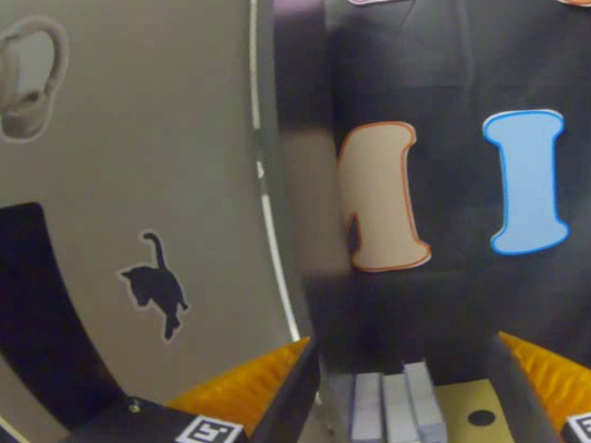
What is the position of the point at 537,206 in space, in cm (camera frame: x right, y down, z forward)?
(44.2, -2.7, 53.1)

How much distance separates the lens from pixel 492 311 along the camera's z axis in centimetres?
61.9

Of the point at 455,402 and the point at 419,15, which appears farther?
the point at 455,402

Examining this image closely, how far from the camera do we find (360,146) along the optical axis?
60.3 cm

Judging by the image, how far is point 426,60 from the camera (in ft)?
1.754

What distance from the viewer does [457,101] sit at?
53.5 centimetres

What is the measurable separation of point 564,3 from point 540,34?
115 millimetres

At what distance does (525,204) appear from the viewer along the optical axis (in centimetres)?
53.8

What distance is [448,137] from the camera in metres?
0.557

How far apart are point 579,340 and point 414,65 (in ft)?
2.640

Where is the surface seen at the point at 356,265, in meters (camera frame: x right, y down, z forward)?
(0.116, 0.097, 0.666)

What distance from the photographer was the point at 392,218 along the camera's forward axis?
624 mm

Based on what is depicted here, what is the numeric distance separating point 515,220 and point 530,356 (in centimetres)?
55.6

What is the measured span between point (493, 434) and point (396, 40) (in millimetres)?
884

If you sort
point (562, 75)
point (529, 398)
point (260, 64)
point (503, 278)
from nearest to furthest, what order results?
point (529, 398), point (260, 64), point (562, 75), point (503, 278)

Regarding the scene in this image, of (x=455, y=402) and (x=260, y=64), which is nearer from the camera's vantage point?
(x=260, y=64)

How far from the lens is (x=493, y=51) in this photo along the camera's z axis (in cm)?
48.6

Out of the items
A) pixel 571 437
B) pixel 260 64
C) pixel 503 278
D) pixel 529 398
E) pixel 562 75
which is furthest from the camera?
pixel 503 278

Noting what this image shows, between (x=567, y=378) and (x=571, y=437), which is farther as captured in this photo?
(x=567, y=378)

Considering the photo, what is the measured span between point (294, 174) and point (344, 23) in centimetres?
47.4

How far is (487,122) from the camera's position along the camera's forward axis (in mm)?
525

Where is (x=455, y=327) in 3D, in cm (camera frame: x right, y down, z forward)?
(32.4, 26.4, 65.3)

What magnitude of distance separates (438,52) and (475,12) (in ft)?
0.422
